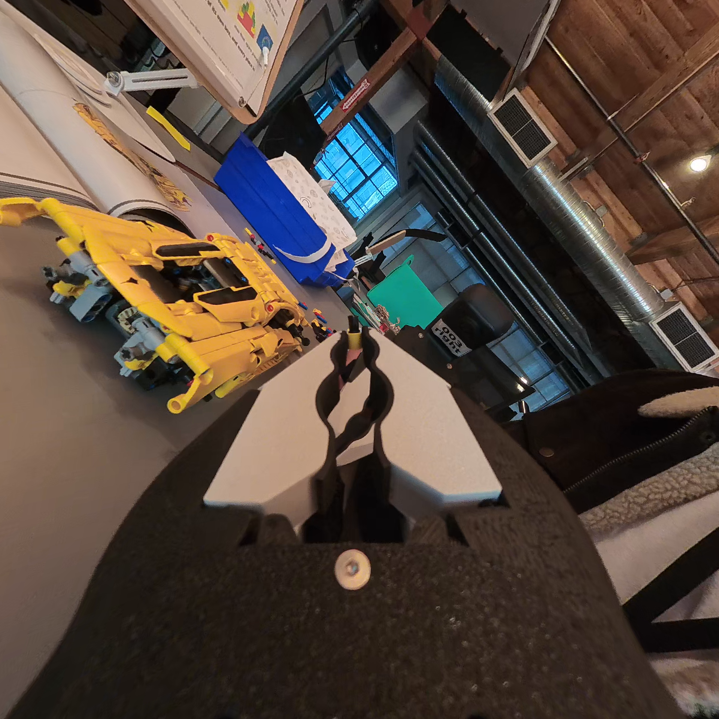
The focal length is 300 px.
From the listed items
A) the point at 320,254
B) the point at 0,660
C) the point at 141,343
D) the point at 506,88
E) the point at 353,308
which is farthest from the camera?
the point at 506,88

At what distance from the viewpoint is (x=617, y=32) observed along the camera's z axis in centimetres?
241.7

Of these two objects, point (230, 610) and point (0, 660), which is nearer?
point (230, 610)

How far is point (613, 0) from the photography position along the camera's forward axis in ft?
7.565

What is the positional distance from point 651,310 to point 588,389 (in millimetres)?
3868

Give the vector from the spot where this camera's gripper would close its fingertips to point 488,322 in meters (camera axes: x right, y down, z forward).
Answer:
(0.095, -0.013, 0.069)

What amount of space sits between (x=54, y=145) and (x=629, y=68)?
4076mm

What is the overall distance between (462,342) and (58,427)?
260mm

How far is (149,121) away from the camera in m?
0.502

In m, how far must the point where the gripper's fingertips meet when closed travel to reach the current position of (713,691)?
0.261

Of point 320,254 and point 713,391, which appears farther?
point 320,254

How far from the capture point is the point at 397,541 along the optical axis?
0.779 ft

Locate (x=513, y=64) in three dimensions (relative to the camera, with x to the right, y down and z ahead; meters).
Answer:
(0.358, -0.687, 0.703)

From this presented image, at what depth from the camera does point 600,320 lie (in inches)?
193.48

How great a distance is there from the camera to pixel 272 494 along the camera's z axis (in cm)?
6.5

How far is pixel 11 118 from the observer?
199 millimetres

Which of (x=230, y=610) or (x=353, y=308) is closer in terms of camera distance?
(x=230, y=610)

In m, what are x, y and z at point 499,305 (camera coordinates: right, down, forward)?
(0.104, -0.041, 0.224)

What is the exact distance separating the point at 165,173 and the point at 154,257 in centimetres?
34.5

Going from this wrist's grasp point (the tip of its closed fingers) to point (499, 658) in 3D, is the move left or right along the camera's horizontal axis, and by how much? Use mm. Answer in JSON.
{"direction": "right", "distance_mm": 19}

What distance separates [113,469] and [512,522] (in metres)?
0.156

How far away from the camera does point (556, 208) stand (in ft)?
10.393

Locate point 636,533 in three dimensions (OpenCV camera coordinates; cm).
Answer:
(23.2, 14.6, 25.3)

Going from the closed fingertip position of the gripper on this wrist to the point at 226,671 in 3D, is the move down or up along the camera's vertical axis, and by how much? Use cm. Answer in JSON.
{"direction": "down", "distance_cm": 5.5}

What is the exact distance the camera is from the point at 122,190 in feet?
0.751

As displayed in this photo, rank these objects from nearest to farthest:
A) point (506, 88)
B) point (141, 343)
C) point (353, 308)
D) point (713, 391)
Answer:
point (141, 343)
point (713, 391)
point (353, 308)
point (506, 88)

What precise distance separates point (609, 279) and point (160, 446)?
4.240 meters
